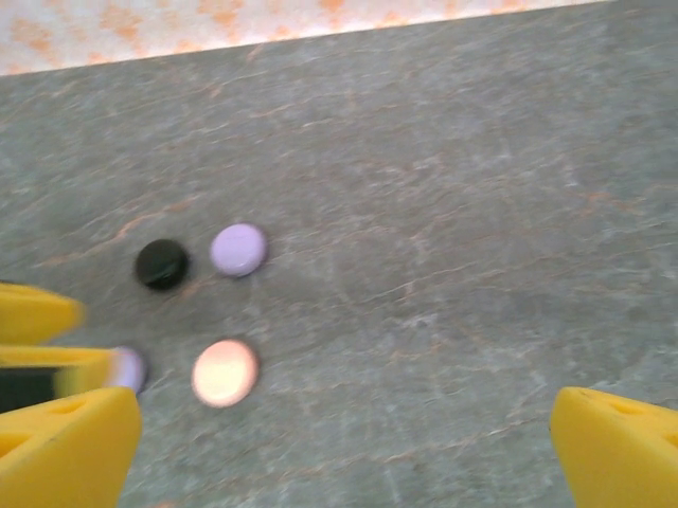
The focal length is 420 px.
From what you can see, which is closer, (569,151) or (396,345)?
(396,345)

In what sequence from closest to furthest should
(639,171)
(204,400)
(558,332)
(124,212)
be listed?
(558,332), (204,400), (639,171), (124,212)

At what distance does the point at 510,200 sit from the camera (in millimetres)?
358

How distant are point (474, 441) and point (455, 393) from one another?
0.033 meters

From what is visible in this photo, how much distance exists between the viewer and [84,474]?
7.5 cm

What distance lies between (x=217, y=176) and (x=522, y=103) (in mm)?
318

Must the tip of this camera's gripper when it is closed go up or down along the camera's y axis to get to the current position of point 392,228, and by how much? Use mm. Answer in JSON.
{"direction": "up", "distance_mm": 55}

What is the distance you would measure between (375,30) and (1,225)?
0.487 metres

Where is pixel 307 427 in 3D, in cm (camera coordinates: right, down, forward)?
(-2.6, 12.9, 30.1)

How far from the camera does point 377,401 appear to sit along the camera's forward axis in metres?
0.301

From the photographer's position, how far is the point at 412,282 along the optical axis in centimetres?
33.9

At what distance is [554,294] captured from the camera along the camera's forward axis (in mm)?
313

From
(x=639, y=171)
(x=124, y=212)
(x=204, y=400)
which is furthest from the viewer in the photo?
(x=124, y=212)

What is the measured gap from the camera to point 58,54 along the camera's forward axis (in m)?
0.594

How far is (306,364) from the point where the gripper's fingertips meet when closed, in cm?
23.7

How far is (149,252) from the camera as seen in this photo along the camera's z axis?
379 millimetres

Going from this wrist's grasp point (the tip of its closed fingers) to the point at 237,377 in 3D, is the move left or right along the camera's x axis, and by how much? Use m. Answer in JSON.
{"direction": "left", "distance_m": 0.079}

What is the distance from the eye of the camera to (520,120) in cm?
39.7

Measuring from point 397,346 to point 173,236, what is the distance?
9.59 inches

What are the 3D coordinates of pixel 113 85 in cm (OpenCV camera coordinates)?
(-30.6, -22.0, 54.7)

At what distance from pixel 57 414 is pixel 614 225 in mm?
376

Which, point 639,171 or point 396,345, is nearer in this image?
point 396,345

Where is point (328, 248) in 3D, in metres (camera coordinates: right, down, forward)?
(-0.013, -0.002, 0.368)

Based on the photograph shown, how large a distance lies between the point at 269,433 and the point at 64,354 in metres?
0.162

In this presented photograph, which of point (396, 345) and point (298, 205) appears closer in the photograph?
point (396, 345)

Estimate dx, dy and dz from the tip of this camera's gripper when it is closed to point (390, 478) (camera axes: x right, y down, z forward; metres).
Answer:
(0.031, 0.118, 0.182)

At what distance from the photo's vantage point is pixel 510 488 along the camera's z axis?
10.28 inches
